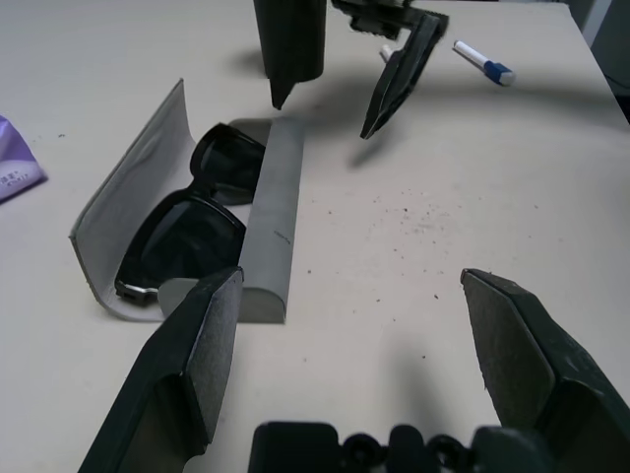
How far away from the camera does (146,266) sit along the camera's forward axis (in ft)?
0.582

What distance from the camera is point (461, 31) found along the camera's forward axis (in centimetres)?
47.7

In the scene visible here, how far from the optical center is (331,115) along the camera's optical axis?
1.057 ft

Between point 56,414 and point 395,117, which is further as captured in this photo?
point 395,117

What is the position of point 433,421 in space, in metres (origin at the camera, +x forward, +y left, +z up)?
(0.143, -0.043, -0.068)

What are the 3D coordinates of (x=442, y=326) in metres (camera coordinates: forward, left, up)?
(0.172, -0.056, -0.039)

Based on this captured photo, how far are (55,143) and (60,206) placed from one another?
92 mm

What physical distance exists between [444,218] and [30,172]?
0.875 ft

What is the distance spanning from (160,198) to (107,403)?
114mm

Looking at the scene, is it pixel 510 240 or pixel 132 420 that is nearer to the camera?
pixel 132 420

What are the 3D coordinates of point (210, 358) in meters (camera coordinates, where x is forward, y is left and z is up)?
(0.089, 0.025, -0.028)

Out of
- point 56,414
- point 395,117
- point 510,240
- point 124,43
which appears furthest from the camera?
point 124,43

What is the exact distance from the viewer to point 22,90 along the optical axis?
384mm

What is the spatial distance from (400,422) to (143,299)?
122 mm

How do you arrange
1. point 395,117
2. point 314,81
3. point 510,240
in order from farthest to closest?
point 314,81 → point 395,117 → point 510,240

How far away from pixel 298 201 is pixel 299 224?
0.021 metres

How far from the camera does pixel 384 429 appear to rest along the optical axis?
5.55 inches

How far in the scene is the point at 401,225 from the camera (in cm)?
22.1

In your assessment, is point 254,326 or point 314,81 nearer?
point 254,326

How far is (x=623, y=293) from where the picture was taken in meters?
0.181

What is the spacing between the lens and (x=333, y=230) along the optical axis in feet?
0.723

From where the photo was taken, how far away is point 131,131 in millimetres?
314

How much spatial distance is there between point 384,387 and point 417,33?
0.205 metres
